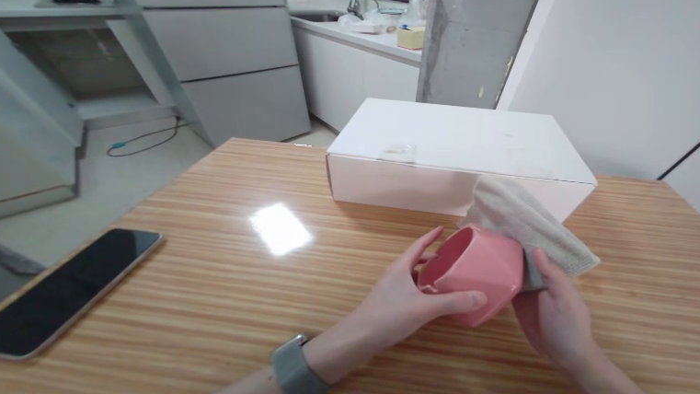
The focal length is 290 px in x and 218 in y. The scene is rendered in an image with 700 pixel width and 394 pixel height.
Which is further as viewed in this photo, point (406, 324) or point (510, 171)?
point (510, 171)

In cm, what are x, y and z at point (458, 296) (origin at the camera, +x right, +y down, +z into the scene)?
(8.8, 10.2, 24.5)

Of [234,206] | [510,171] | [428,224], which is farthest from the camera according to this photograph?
[234,206]

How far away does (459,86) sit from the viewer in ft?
2.099

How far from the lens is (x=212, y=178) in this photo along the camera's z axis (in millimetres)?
534

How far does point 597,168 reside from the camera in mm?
695

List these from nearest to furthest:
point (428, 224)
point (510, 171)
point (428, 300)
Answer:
1. point (428, 300)
2. point (510, 171)
3. point (428, 224)

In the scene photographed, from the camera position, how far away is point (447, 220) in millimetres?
420

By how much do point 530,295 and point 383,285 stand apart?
13.3 cm

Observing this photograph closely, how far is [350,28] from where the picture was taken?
1.037 meters

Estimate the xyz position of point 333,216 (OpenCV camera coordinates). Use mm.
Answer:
(-20, 33, 453)

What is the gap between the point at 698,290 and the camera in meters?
0.331

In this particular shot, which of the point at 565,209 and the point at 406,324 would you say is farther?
the point at 565,209

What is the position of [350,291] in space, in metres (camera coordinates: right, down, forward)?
(0.006, 0.135, 0.367)

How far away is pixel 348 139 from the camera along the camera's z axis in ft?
1.304

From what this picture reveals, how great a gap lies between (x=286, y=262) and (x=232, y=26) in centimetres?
134.0

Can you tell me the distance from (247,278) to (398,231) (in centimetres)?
19.3

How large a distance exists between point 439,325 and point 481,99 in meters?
0.592

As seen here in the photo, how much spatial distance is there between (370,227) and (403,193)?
79mm

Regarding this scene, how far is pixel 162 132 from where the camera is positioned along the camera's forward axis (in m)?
2.060

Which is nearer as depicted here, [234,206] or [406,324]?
[406,324]

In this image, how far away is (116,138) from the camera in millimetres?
2031

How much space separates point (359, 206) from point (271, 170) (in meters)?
0.191
